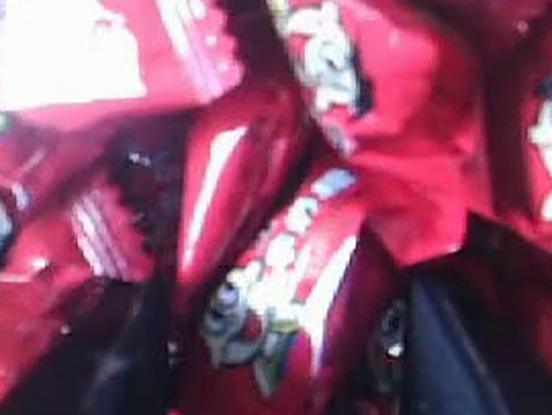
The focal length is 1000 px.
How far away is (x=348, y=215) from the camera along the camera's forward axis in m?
0.096

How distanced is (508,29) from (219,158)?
3.0 cm

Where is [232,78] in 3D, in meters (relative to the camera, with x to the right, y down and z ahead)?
(-0.004, -0.011, 0.088)

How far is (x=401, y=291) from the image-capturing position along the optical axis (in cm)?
11.0

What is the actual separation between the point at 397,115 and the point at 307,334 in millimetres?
26

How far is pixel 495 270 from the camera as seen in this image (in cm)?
10.7

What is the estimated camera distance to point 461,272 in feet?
0.353

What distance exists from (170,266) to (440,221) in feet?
0.111

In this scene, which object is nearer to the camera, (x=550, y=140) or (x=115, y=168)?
(x=550, y=140)

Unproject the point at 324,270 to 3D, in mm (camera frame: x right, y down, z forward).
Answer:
(5, 6, 97)

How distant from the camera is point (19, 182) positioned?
105 mm

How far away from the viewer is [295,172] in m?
0.102

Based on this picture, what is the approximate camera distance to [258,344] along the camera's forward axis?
0.102 metres

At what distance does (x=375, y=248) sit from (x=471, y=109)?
18 mm

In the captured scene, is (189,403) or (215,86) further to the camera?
(189,403)

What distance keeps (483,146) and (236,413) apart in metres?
0.037

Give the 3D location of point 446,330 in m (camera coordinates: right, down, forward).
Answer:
(0.017, 0.012, 0.103)

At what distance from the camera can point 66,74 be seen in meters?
0.093

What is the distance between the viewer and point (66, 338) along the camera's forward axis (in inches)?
3.94

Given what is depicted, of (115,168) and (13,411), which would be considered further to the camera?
(115,168)
